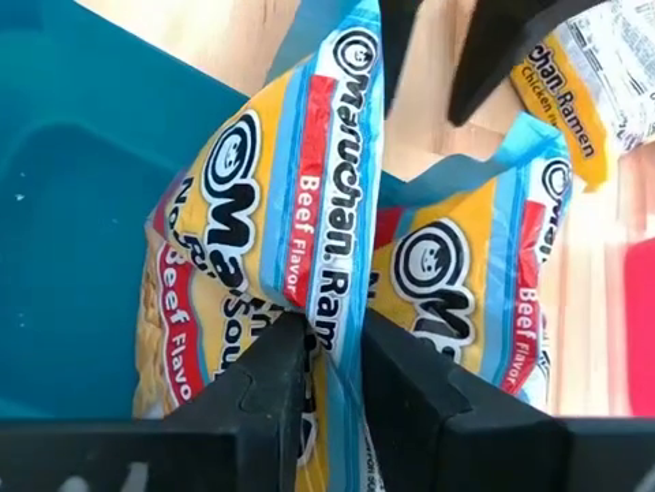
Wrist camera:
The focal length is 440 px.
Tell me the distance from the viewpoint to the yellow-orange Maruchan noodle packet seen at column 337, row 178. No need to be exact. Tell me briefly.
The depth of the yellow-orange Maruchan noodle packet seen at column 337, row 178 is 9 cm.

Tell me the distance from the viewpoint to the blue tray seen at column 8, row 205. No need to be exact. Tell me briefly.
The depth of the blue tray seen at column 8, row 205 is 16 cm.

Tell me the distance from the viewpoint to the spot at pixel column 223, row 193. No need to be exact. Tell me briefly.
The depth of the spot at pixel column 223, row 193 is 10 cm.

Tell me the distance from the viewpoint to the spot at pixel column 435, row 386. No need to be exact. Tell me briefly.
The depth of the spot at pixel column 435, row 386 is 7 cm.

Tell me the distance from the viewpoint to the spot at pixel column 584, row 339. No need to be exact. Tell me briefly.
The depth of the spot at pixel column 584, row 339 is 26 cm.

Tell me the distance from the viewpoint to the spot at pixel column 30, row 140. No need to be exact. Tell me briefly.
The depth of the spot at pixel column 30, row 140 is 17 cm.

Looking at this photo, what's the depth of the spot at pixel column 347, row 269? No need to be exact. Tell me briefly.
The camera sees the spot at pixel column 347, row 269 at a depth of 9 cm.

